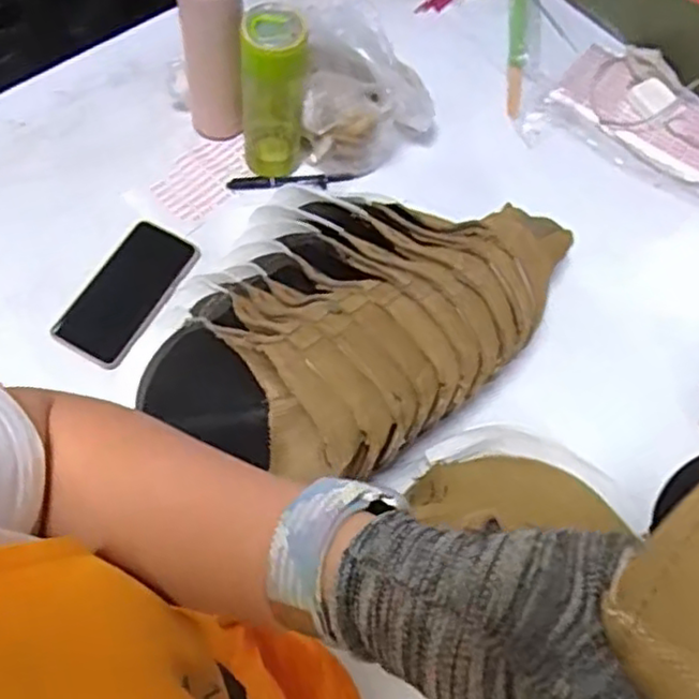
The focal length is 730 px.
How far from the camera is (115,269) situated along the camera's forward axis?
0.776 meters

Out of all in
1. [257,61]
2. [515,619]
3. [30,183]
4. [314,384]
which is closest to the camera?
[515,619]

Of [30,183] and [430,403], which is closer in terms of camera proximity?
[430,403]

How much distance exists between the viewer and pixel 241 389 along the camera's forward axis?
0.641m

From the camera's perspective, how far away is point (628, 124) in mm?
936

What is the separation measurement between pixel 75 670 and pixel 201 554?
7.6cm

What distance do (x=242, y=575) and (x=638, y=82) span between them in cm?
87.2

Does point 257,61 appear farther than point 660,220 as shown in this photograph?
No

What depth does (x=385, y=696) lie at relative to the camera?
2.040 ft

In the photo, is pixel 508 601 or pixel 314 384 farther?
pixel 314 384

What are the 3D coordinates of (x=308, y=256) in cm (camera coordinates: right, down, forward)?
(-4.0, -8.5, 67.4)

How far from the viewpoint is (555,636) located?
0.695ft

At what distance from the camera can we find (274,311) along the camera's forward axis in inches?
23.80

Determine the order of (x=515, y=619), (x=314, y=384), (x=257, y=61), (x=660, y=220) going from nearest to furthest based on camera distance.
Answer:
(x=515, y=619) < (x=314, y=384) < (x=257, y=61) < (x=660, y=220)

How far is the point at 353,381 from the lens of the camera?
558 millimetres

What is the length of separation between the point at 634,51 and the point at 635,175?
7.61 inches

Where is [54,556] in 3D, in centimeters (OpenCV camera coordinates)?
(-10.9, 7.6, 26.3)

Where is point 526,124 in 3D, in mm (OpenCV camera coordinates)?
(215, -277, 920)

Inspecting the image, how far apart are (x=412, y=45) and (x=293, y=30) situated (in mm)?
285

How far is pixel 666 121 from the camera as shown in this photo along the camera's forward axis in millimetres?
935

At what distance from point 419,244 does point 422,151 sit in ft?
0.921

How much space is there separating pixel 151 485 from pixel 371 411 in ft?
0.903

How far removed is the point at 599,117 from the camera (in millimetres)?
936
